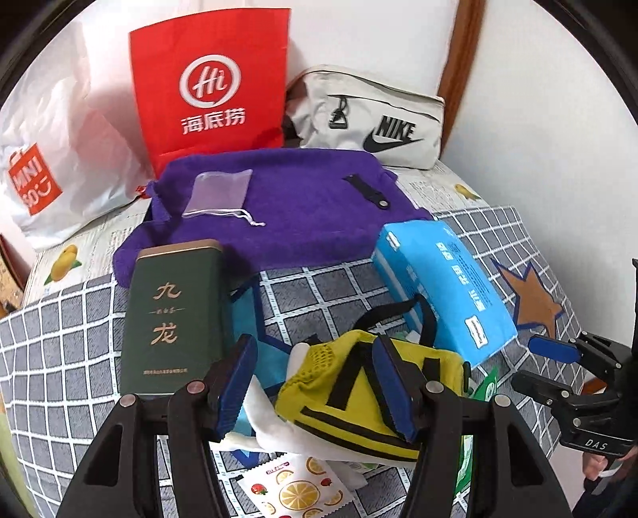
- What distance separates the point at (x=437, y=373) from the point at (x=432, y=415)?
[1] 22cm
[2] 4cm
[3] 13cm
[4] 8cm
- [4] 8cm
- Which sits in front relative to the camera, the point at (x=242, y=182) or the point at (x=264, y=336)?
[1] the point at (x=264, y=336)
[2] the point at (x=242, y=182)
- [1] the point at (x=264, y=336)
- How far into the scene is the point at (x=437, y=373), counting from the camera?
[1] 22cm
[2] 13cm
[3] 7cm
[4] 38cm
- [2] 13cm
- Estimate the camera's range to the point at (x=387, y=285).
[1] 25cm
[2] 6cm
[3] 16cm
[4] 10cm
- [1] 25cm
